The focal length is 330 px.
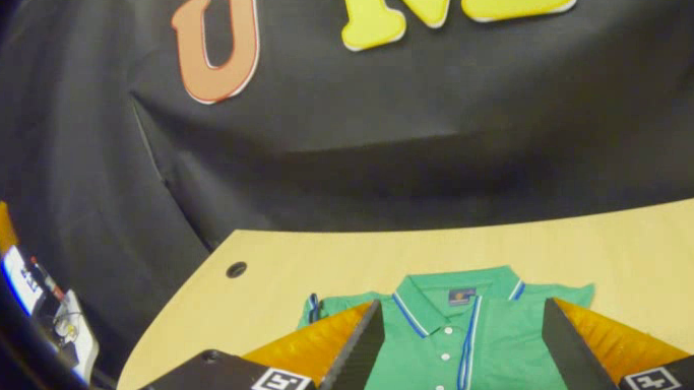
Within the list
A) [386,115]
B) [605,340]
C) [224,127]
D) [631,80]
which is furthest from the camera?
[224,127]

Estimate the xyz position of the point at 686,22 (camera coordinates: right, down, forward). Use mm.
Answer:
(396, -259, 198)

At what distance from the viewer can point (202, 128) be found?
0.766m

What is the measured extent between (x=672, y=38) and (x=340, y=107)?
0.521 m

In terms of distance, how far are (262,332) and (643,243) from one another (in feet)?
1.860

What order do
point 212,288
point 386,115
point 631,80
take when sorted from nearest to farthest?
point 631,80
point 386,115
point 212,288

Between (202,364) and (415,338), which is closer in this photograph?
(202,364)

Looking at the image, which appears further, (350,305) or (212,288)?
(212,288)

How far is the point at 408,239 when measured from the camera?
555mm

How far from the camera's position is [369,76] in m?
0.491

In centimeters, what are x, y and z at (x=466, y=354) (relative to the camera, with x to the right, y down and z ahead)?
(11.4, 19.6, 30.4)

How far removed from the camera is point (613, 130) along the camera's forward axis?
0.352 metres

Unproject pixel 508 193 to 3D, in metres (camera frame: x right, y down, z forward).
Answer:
(0.265, -0.003, 0.506)

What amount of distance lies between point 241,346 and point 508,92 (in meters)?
0.568

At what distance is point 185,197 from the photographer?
3.153 ft

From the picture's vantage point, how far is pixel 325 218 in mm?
770

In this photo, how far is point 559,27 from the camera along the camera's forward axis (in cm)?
30.6

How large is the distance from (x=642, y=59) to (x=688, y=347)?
40.8cm

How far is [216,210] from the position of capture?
938 millimetres

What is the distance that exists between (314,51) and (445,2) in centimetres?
23.5

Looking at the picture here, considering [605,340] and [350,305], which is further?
[350,305]

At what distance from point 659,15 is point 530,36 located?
0.607 feet

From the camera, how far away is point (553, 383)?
0.221 metres
